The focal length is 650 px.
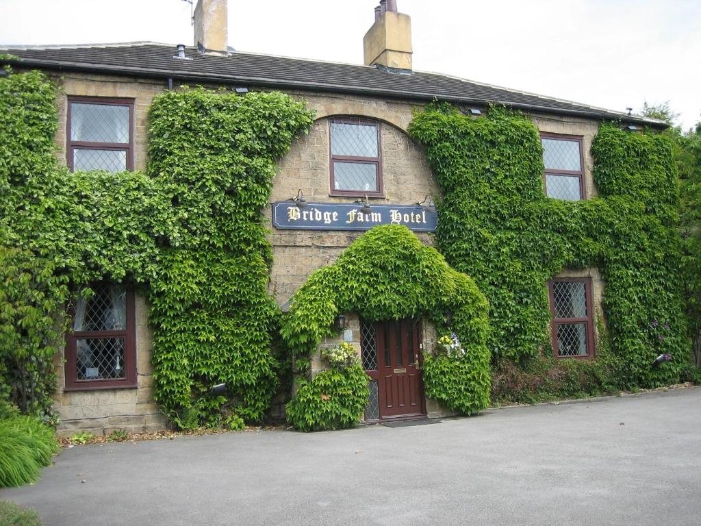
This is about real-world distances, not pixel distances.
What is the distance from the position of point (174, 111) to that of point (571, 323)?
397 inches

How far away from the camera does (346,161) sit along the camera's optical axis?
14.0 m

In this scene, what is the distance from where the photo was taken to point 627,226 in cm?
1589

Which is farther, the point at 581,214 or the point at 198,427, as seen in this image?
the point at 581,214

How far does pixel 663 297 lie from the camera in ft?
52.9

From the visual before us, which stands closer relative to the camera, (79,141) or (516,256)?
(79,141)

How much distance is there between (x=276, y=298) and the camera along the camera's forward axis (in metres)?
12.9

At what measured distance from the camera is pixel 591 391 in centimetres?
1512

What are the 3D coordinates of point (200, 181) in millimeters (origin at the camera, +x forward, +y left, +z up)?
(12289, 2820, 1535)

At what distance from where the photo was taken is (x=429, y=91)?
15.2m

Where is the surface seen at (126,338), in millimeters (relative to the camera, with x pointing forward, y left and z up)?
(12031, 4120, -1390)

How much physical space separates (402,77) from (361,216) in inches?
198

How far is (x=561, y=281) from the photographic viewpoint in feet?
50.9

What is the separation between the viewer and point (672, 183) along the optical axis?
16719mm

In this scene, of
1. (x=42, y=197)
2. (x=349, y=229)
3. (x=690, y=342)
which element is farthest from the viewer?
(x=690, y=342)

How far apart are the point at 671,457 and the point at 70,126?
11.3 m

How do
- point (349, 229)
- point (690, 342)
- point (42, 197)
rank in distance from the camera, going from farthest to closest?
point (690, 342) > point (349, 229) > point (42, 197)

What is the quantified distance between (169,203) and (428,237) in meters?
5.64

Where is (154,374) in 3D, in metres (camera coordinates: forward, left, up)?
(11.83, 3.54, -2.01)

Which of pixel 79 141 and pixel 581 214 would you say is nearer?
pixel 79 141

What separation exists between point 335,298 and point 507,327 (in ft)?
14.6

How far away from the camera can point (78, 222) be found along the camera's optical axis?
11391mm

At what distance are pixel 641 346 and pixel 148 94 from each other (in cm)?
1243
